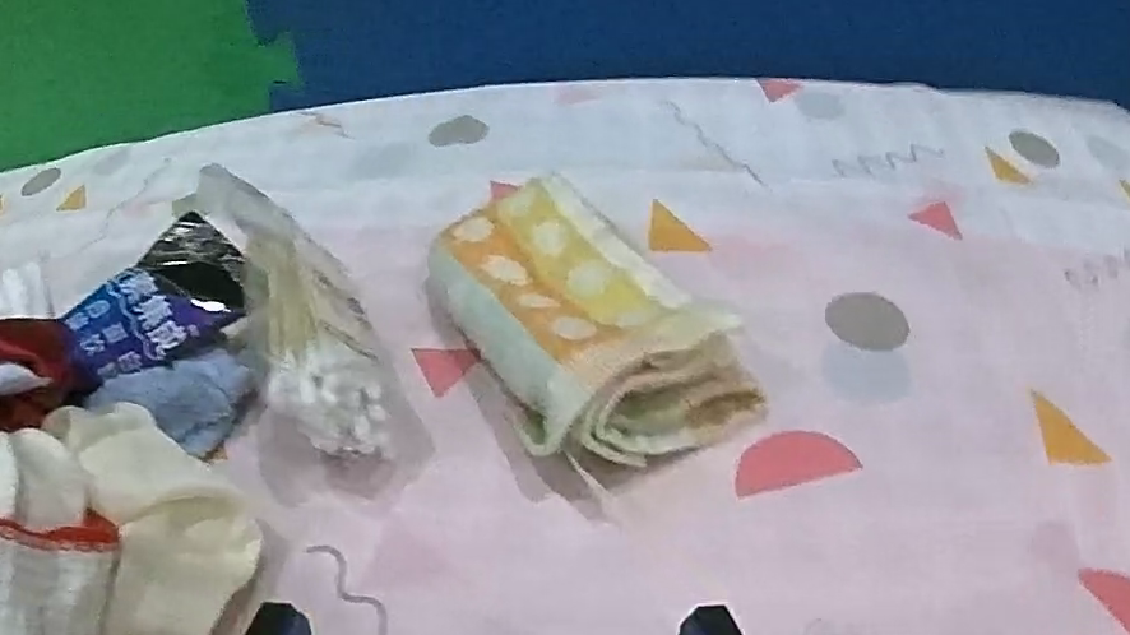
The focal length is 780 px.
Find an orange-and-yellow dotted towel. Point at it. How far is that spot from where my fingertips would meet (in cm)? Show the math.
Where the fingertips would meet: at (499, 621), depth ≈ 12.9 cm
Orange-and-yellow dotted towel: at (621, 370), depth ≈ 19.5 cm
Ahead = object depth - fingertip depth = 19.5 - 12.9 = 6.6 cm
Right of the fingertips ≈ 3.1 cm
Down from the fingertips ≈ -4.6 cm
Distance = sqrt(ahead^2 + right^2 + down^2) = sqrt(6.6^2 + 3.1^2 + (-4.6)^2) = 8.6 cm
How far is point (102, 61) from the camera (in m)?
0.434
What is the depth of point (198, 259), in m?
0.241
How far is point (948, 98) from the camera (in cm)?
36.8
